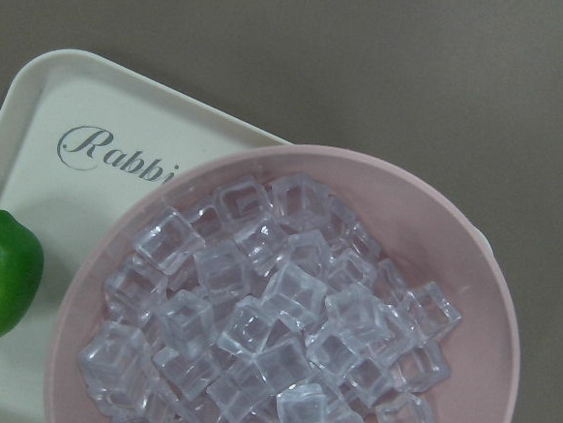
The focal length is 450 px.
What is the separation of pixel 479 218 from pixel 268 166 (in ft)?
0.567

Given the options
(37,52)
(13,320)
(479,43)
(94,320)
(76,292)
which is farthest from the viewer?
(479,43)

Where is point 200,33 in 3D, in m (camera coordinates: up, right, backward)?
(0.104, -0.047, -0.264)

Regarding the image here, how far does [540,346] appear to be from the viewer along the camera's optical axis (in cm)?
31.4

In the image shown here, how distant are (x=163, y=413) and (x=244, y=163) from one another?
0.132m

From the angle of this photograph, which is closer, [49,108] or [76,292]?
[76,292]

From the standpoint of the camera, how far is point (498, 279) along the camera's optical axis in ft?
0.641

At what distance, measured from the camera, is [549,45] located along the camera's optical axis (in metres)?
0.296

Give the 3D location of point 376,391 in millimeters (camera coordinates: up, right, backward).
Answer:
(-94, 50, -234)

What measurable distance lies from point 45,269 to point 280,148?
6.71 inches

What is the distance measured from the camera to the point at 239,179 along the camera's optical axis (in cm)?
20.8

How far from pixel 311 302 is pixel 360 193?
5.9 cm

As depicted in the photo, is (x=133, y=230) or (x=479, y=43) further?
(x=479, y=43)

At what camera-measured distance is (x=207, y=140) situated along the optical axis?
268 mm

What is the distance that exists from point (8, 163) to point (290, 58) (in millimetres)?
173

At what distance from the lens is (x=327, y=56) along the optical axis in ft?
0.906

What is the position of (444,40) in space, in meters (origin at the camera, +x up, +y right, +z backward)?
(0.108, 0.102, -0.286)

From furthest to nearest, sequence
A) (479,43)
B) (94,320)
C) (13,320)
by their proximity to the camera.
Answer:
(479,43)
(13,320)
(94,320)

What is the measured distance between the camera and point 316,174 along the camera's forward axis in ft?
0.698

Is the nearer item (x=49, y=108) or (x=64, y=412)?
(x=64, y=412)

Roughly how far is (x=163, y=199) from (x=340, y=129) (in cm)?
14.0

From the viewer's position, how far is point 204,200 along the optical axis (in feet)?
0.695

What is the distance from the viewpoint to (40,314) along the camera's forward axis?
260 millimetres
